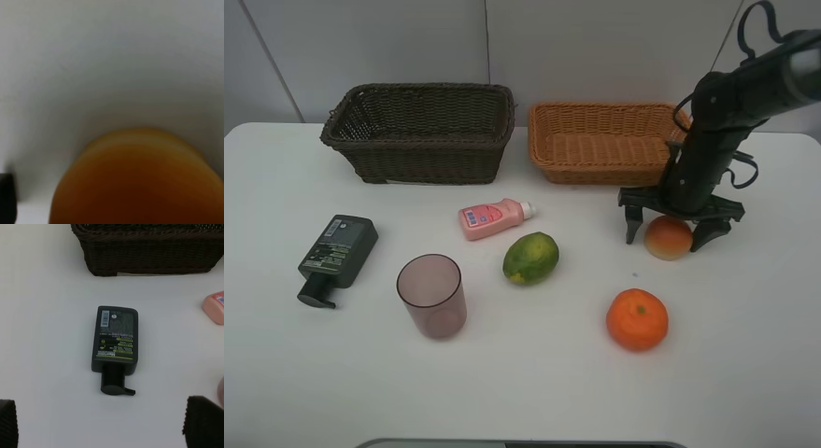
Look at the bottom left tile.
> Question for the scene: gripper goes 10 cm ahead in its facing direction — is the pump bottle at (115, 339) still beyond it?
Yes.
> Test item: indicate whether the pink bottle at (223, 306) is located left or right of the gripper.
The pink bottle at (223, 306)? right.
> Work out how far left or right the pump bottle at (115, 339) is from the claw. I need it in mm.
My estimate is 30 mm right.
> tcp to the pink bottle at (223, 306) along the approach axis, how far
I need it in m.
Close to 0.326 m.
